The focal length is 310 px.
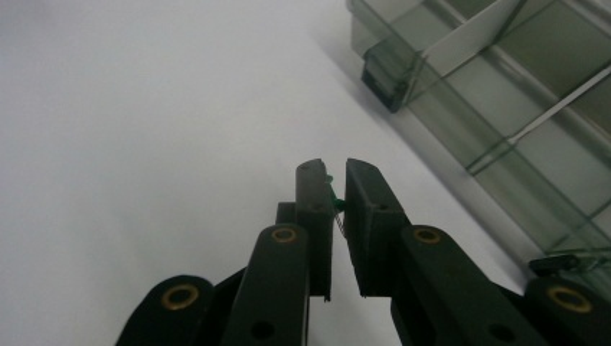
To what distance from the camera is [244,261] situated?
0.499 feet

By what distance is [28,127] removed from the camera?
0.615 ft

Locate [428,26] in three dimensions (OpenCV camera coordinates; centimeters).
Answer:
(7.2, -8.4, 18.0)

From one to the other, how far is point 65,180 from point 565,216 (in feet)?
0.772

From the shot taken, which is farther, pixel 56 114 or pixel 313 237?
pixel 56 114

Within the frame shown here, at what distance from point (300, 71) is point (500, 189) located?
0.119m

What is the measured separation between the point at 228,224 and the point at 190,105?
74mm

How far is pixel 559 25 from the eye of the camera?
0.447 feet

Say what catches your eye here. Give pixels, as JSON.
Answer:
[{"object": "tiny green pin", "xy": [336, 202]}]

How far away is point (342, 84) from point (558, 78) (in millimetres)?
106

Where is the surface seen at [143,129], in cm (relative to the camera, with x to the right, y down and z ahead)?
(-9.3, -2.5, 17.9)

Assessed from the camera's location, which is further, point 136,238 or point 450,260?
point 136,238

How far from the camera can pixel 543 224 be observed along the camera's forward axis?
12.3 centimetres

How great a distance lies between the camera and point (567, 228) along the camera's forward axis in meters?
0.112

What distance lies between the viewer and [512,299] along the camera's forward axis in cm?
6.0

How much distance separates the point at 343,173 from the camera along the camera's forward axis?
160 millimetres

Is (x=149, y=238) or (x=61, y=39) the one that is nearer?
(x=149, y=238)

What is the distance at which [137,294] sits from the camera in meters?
0.152
